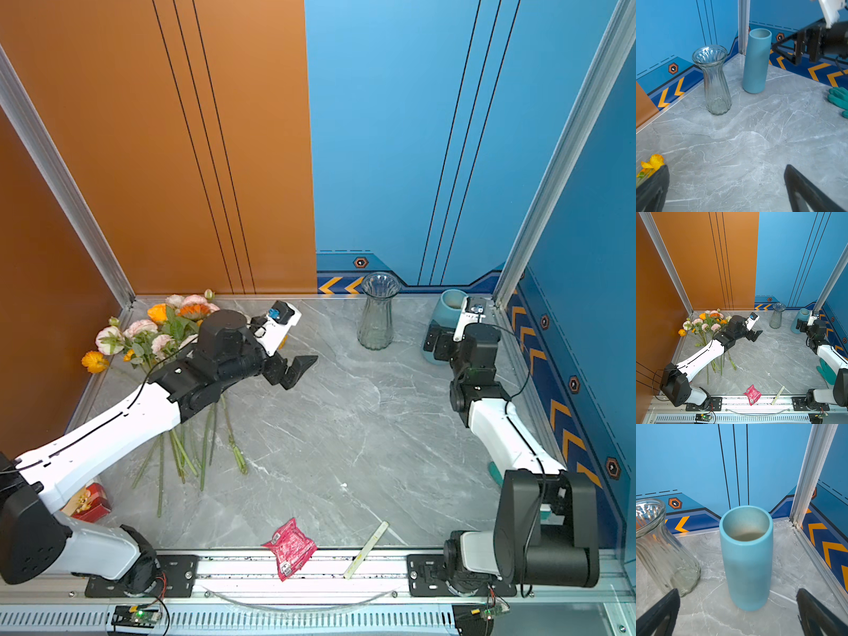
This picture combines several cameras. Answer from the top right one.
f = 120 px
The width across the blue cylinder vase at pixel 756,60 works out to 0.084 m.
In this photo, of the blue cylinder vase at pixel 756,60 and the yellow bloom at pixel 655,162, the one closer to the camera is the yellow bloom.
